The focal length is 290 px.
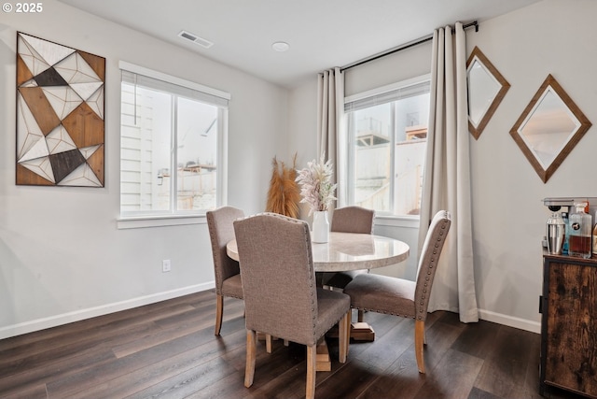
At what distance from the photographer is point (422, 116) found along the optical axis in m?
3.12

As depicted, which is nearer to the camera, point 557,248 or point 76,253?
point 557,248

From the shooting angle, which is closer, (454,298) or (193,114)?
(454,298)

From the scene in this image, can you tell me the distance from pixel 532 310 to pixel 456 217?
3.08 feet

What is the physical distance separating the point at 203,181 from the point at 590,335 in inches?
136

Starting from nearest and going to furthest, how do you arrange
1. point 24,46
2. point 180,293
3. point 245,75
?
point 24,46, point 180,293, point 245,75

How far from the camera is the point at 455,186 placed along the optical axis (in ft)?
8.84

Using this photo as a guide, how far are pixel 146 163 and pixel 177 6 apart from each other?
1484 mm

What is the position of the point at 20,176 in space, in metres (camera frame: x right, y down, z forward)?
(-2.18, -0.18, 2.27)

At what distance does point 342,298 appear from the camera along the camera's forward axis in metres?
1.80

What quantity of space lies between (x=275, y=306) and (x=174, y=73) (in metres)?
2.80

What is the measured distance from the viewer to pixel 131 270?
286cm

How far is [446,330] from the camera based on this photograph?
2414 mm

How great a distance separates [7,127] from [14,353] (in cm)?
165

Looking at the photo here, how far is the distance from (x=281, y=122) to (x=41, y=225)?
3015 millimetres

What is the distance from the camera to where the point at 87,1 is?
95.0 inches

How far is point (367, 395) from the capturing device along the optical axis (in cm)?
160

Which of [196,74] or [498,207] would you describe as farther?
[196,74]

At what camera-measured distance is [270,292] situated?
1.53 metres

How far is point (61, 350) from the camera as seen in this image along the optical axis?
2.05 metres

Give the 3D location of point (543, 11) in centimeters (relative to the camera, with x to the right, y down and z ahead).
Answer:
(199, -152, 235)

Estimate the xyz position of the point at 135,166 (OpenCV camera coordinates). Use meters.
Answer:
(-1.65, -0.33, 2.94)

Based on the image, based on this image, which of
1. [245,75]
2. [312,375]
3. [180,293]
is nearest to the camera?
[312,375]
